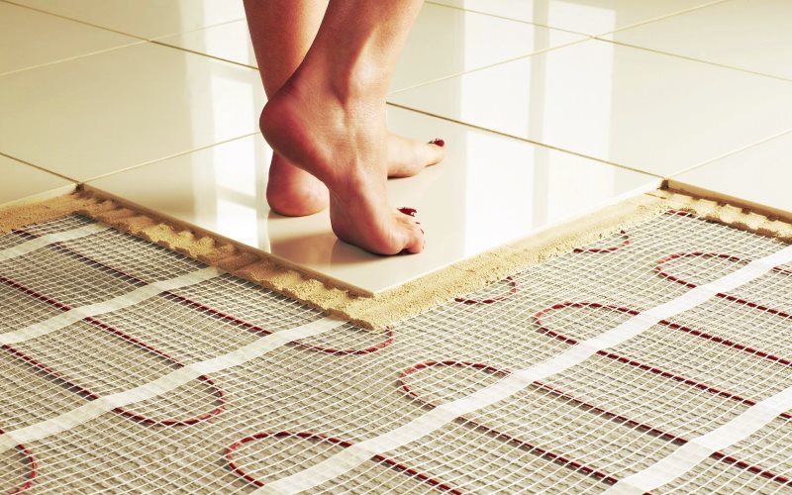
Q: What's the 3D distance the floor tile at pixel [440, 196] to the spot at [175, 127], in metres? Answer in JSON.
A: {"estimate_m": 0.44}
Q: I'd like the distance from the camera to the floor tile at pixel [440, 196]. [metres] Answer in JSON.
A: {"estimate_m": 2.16}
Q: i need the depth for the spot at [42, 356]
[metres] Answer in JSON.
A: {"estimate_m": 1.80}
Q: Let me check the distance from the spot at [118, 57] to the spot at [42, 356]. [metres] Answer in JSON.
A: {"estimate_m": 1.03}
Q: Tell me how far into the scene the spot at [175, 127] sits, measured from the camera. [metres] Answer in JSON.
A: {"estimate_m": 2.41}
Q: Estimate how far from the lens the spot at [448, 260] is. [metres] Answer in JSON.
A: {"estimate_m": 1.99}
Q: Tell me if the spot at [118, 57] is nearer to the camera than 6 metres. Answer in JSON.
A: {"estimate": true}
